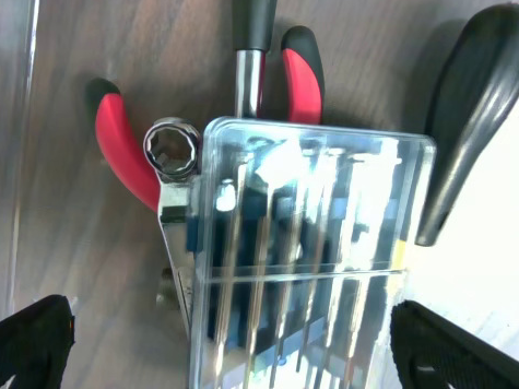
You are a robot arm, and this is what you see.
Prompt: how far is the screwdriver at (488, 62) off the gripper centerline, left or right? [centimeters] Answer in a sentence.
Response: The side offset from the fingertips to the screwdriver at (488, 62) works out to 7.6 centimeters right.

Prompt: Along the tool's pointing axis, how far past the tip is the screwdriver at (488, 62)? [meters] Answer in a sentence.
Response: Looking down the gripper's axis, the fingertips are behind the screwdriver at (488, 62) by 0.040 meters.

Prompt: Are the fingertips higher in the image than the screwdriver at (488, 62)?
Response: No.

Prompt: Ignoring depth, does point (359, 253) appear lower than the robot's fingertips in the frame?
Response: No.

